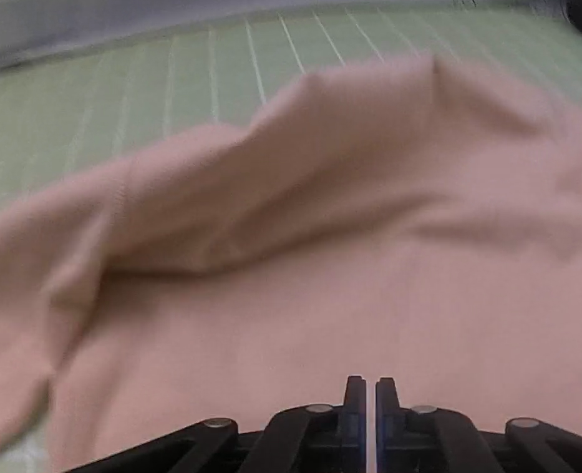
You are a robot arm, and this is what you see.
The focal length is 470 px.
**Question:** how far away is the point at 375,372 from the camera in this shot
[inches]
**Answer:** 8

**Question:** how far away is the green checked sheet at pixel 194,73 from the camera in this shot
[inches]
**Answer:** 16

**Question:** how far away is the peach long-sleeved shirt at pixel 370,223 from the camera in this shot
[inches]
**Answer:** 10

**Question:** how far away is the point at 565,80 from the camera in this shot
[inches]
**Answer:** 15

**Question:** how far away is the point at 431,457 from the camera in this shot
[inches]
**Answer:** 4

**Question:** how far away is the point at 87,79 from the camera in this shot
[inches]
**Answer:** 17

